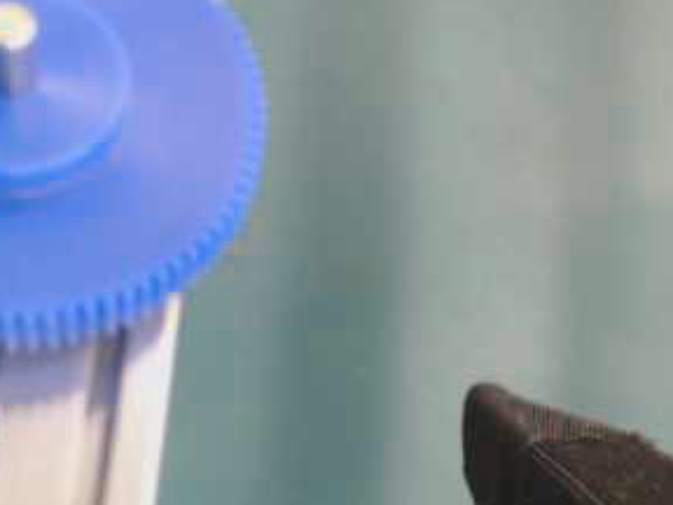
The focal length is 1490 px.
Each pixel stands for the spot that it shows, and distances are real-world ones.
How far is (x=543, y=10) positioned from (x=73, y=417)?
0.203m

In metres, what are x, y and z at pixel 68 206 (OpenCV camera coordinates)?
(-0.062, -0.011, 0.343)

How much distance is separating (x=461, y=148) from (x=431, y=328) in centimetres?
6.1

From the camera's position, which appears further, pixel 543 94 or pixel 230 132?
pixel 543 94

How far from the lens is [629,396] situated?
0.388 metres

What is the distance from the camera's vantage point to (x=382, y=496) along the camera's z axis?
1.195 feet

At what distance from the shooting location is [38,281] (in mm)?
335

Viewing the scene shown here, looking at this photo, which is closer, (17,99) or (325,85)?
(17,99)

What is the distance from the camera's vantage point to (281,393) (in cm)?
37.6

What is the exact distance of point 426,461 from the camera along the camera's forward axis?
1.217ft

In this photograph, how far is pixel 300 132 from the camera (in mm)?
423

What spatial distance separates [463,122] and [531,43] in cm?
4.0

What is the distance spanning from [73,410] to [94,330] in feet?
0.065

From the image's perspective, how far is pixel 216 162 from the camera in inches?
13.96

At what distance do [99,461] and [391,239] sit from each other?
0.107m

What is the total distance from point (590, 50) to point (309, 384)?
0.147m

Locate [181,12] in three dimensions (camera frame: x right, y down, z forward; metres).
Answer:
(-0.039, -0.059, 0.374)

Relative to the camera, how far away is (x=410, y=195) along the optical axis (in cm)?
41.5

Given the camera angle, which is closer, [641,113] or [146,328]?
[146,328]

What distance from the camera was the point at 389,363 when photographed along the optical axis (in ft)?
1.262

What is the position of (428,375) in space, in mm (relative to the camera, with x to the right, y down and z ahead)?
(24, 32, 384)
